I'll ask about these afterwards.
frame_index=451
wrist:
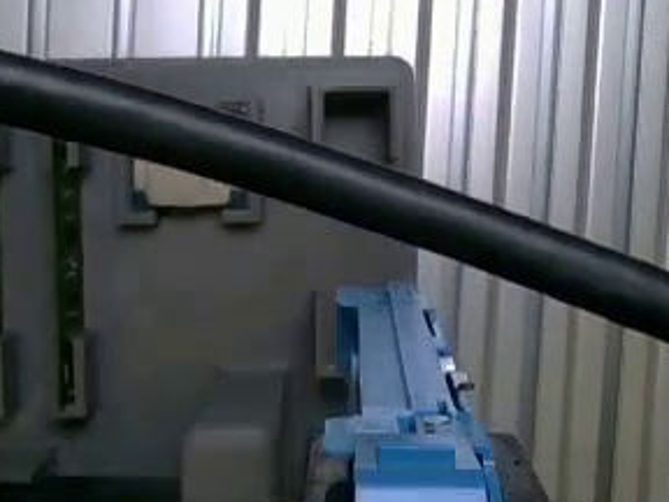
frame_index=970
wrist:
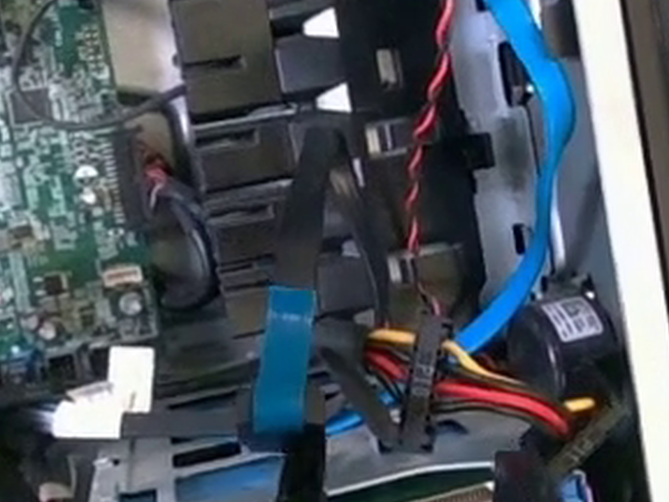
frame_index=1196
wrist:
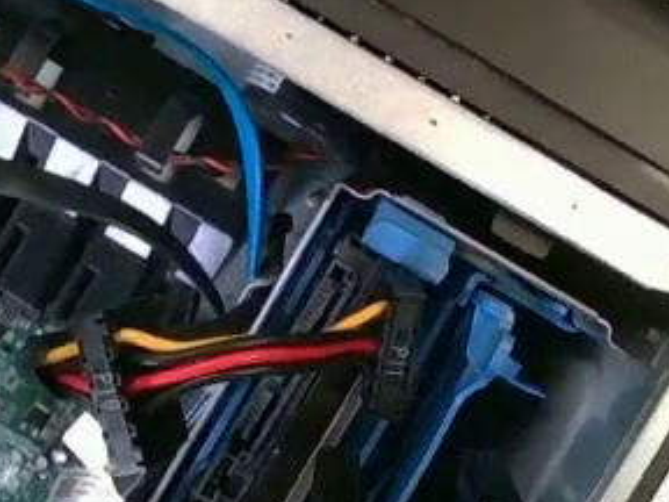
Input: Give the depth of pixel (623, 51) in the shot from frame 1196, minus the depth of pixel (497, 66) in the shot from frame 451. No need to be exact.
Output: -270 mm
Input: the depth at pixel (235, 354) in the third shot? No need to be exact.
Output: 139 mm
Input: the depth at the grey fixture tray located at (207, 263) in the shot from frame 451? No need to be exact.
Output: 418 mm
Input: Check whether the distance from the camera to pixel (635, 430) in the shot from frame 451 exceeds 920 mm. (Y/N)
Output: N
